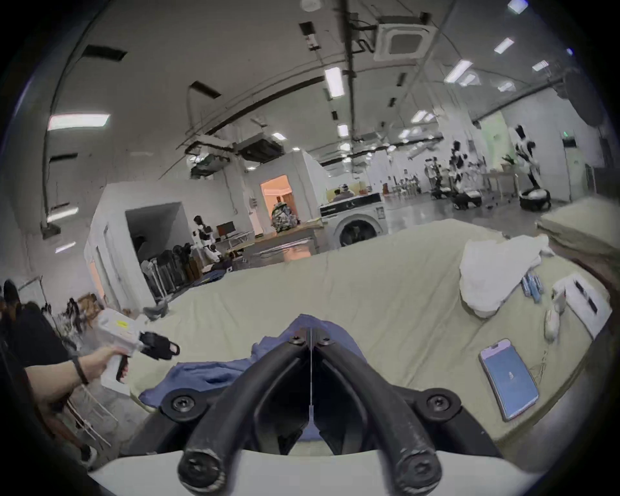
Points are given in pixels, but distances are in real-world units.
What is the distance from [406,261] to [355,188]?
744.6cm

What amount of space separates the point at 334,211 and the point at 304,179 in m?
5.28

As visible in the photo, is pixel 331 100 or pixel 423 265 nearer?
pixel 423 265

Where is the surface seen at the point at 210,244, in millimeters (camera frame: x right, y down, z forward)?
(-2356, -85, 3955)

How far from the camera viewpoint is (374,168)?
296.80 inches

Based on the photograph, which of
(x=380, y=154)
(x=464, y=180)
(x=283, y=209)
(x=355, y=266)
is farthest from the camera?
(x=380, y=154)

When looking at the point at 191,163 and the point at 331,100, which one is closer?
the point at 191,163

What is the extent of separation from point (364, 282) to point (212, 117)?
7469 millimetres

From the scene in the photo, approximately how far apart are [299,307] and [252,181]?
284.90 inches

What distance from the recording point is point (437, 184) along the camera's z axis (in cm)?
535.7

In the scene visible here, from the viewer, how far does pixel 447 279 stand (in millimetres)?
447

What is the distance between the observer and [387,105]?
6572 millimetres

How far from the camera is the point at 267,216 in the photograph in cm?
705.1

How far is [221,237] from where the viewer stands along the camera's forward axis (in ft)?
18.45

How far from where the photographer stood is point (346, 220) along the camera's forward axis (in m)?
1.66

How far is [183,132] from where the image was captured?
4898 mm

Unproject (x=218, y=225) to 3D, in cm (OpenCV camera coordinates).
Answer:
(-313.0, -76.0, 573.5)

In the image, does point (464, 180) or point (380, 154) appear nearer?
point (464, 180)

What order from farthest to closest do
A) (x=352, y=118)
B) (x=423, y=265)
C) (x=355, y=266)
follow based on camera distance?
(x=352, y=118)
(x=355, y=266)
(x=423, y=265)

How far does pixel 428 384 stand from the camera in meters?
0.21

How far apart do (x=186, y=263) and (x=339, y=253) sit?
491.2 cm

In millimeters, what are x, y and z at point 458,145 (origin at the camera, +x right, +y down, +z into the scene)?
(3305, -2285, 2779)

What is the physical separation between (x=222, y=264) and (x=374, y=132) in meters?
8.46
